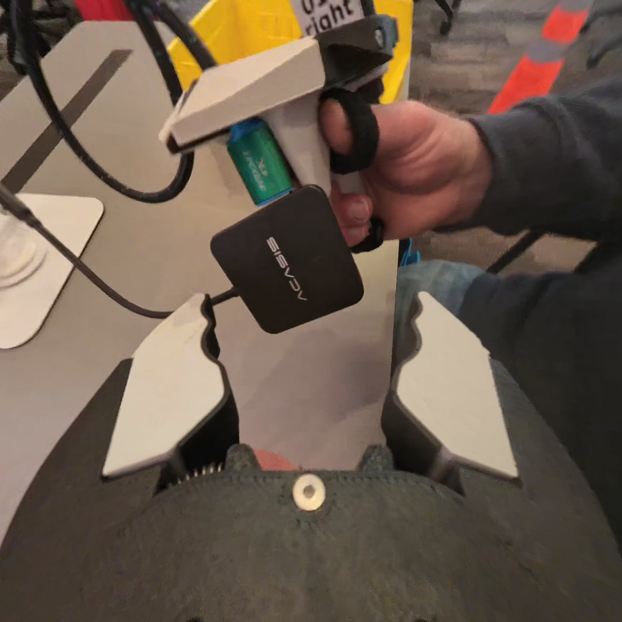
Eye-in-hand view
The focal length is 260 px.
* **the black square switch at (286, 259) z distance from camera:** 0.12 metres
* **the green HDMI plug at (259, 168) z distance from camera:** 0.11 metres
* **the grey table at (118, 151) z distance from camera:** 0.42 metres
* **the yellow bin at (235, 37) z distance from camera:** 0.43 metres
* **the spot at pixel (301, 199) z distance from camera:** 0.11 metres
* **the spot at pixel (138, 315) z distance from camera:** 0.31 metres
